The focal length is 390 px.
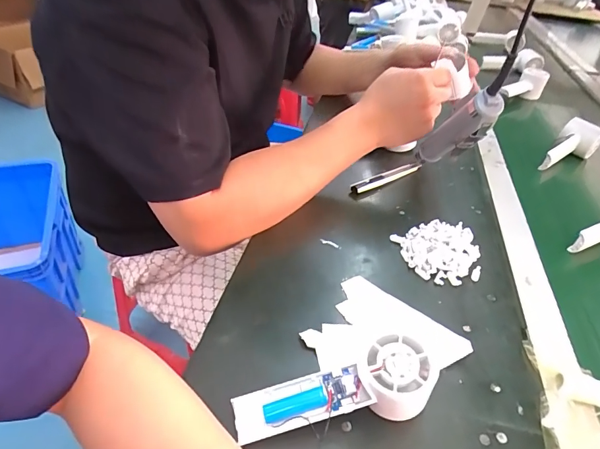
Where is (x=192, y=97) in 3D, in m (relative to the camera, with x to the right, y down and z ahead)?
(-0.108, -0.127, 0.386)

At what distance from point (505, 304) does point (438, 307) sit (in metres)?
0.07

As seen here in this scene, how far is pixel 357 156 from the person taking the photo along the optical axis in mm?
532

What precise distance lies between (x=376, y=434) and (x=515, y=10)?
2523mm

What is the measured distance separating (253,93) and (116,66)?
14.23 inches

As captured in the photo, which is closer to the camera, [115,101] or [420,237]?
[115,101]

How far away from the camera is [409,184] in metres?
0.60

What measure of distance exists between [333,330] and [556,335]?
21.7cm

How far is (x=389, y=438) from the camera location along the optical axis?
0.979 feet

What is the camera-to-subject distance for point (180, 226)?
1.433ft

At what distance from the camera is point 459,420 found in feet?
1.02

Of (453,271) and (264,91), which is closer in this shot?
(453,271)

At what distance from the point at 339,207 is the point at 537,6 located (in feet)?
7.92

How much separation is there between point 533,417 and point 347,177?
0.40 m

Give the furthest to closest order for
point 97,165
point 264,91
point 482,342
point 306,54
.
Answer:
1. point 306,54
2. point 264,91
3. point 97,165
4. point 482,342

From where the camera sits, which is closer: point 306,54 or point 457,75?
point 457,75

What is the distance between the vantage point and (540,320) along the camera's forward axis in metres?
0.39

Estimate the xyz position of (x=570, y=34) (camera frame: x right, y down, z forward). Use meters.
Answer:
(1.543, -1.084, 2.205)

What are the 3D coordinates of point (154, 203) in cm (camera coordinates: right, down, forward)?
(-16.1, -2.3, 42.8)

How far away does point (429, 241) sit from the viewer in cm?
45.8

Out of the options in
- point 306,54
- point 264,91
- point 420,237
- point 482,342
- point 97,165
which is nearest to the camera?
point 482,342

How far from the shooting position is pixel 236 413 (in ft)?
0.99

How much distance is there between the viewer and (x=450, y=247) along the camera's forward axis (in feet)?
1.49
